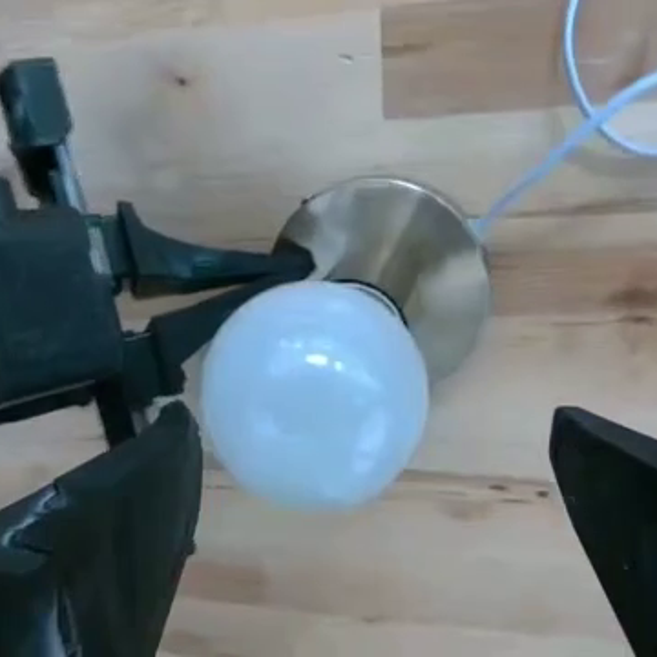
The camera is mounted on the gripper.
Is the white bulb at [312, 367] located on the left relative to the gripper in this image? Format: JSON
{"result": true}
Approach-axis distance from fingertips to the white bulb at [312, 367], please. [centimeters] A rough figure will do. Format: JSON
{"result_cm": 3}
